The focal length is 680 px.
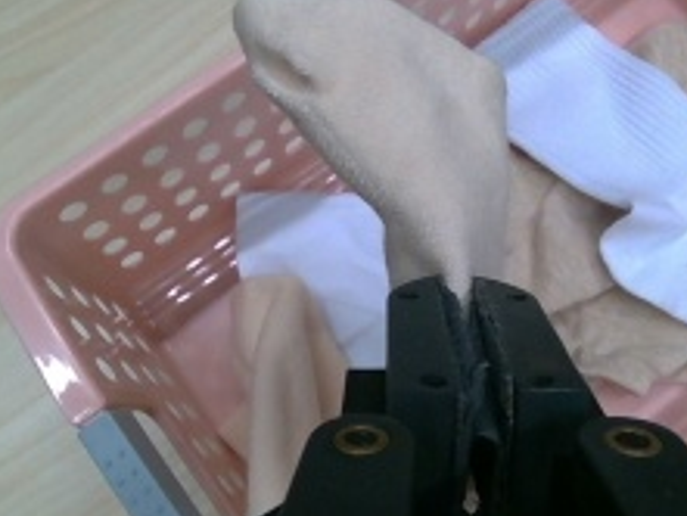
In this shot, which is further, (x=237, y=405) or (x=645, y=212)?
(x=237, y=405)

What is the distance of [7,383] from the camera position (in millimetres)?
273

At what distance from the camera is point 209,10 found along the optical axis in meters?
0.313

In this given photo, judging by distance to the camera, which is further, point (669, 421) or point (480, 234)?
point (669, 421)

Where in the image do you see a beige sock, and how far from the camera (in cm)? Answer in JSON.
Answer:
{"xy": [399, 129], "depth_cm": 12.4}

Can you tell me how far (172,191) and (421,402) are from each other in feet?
0.582

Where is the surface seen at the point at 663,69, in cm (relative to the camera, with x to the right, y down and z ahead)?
(13.2, -7.8, 27.4)

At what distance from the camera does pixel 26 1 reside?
0.320 m

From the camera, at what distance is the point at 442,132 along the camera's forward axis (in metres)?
0.132

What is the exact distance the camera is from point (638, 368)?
239mm

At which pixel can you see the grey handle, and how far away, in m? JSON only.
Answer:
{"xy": [147, 467], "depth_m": 0.179}

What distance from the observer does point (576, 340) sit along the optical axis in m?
0.249

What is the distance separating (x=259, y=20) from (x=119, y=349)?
0.142 m

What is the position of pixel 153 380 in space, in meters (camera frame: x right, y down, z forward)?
(-0.064, 0.042, 0.232)

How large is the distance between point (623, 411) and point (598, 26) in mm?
168

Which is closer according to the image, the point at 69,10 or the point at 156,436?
the point at 156,436

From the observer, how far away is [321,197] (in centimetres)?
27.1

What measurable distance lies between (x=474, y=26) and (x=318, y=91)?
0.188 m

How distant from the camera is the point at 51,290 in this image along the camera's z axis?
203mm
